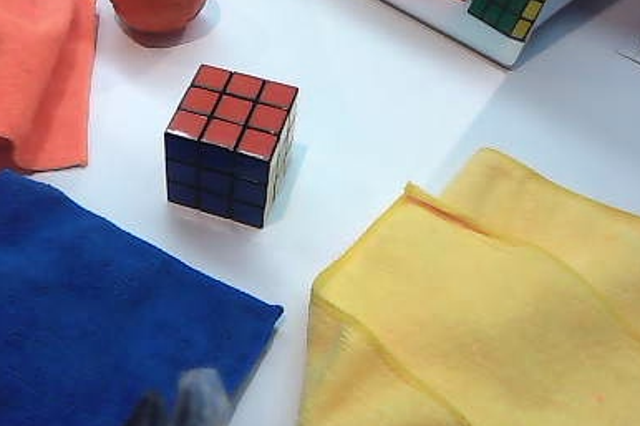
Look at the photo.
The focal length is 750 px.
Laterally, the blue cloth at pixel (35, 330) lies away from the gripper tips by 8.7 centimetres left.
The picture puts the blue cloth at a depth of 33.7 centimetres.
